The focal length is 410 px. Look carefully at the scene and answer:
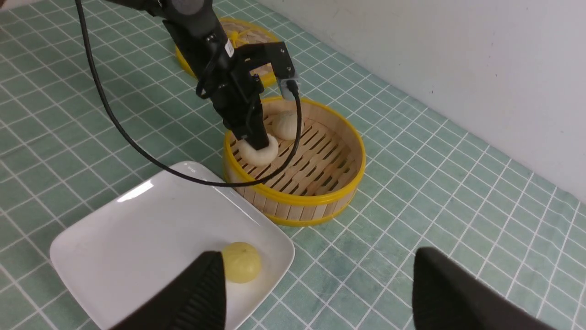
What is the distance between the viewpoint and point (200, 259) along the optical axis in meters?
0.11

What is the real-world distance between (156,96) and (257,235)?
345mm

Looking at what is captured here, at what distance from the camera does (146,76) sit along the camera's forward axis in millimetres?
788

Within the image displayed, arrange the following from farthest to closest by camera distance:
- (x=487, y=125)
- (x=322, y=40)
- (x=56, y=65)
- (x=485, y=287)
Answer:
(x=322, y=40) → (x=487, y=125) → (x=56, y=65) → (x=485, y=287)

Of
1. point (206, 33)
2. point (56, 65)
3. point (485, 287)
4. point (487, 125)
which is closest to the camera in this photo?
point (485, 287)

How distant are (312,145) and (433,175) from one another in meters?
0.23

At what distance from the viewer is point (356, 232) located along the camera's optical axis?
641mm

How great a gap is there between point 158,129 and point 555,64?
67.5 centimetres

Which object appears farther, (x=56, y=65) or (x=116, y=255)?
(x=56, y=65)

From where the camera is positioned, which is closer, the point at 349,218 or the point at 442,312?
the point at 442,312

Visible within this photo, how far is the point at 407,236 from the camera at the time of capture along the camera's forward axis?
655 mm

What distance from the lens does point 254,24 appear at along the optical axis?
94.4cm

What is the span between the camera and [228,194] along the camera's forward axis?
62.1 centimetres

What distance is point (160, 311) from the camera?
0.275 feet

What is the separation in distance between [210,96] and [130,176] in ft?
0.71

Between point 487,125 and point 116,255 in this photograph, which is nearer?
point 116,255

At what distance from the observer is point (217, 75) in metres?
0.48

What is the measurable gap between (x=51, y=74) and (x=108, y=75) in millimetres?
94

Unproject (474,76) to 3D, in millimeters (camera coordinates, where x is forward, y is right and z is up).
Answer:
(802, 331, 185)

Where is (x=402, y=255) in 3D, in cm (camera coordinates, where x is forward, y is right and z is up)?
(62.9, 15.2, -12.6)

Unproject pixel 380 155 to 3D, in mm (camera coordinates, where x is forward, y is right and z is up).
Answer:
(768, 144, 31)

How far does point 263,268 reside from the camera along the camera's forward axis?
0.56m

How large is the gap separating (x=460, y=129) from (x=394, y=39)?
0.23m
